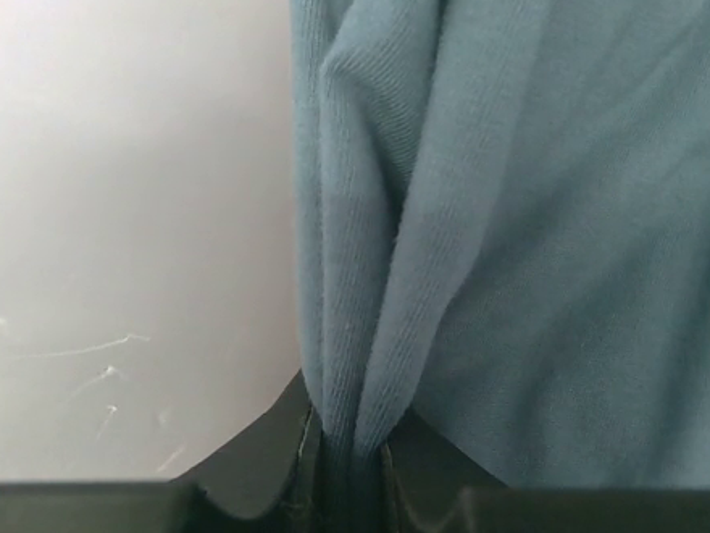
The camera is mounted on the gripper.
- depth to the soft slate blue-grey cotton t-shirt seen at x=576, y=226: 5.6 inches.
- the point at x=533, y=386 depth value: 5.8 inches.
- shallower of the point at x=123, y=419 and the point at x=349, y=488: The point at x=349, y=488.
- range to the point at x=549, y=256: 5.7 inches.
